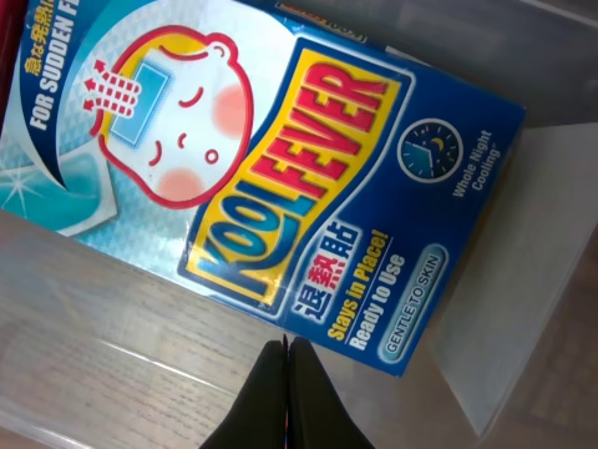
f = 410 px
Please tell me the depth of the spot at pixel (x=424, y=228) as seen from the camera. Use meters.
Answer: 0.138 meters
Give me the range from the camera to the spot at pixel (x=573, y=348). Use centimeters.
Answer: 17.6 centimeters
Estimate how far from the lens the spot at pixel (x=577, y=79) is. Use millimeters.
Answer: 160 millimeters
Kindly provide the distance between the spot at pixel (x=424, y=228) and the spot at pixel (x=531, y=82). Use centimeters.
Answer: 7.9 centimeters
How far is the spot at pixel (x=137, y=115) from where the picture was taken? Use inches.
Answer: 5.6 inches
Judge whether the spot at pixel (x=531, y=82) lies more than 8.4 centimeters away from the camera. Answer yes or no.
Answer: yes
